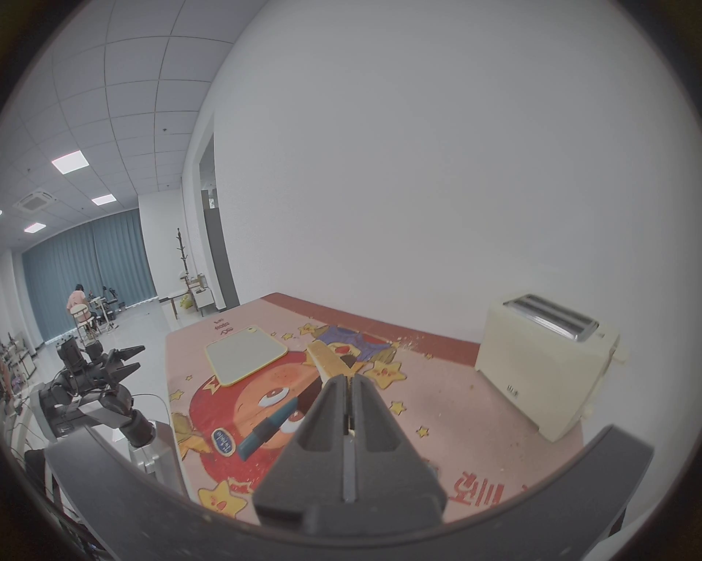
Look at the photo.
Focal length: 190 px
**Question:** Along the viewing direction, how far away is the point at 238,406?
**Answer:** 0.307 m.

**Question:** what depth is the point at 516,342 at
**Answer:** 0.234 m.

**Question:** I'm wondering how far the point at 374,245 is from the point at 238,406.
**Answer:** 0.519 m.

**Question:** What is the depth value of the point at 391,168?
**Answer:** 0.438 m.

**Question:** What depth does the camera see the point at 518,235 at?
**Answer:** 0.300 m.

